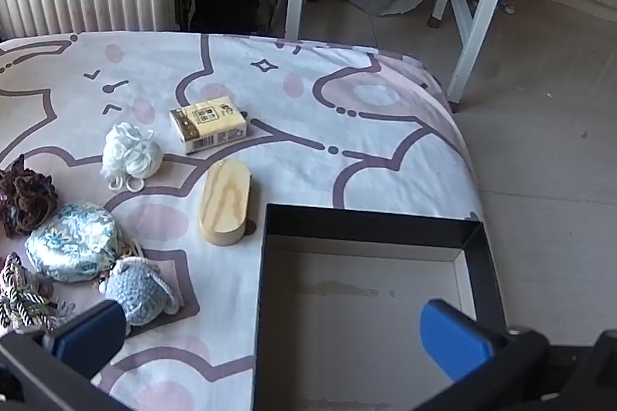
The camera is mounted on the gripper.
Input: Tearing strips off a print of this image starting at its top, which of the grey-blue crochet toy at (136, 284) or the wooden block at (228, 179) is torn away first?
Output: The wooden block.
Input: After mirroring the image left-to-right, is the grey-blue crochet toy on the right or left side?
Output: Right.
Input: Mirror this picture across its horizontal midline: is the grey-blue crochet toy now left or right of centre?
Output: Left.
